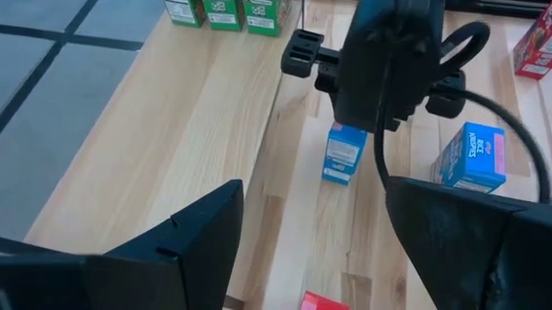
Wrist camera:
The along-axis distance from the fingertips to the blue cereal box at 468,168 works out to 22 cm.
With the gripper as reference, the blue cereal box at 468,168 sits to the right.
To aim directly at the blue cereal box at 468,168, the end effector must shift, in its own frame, down.
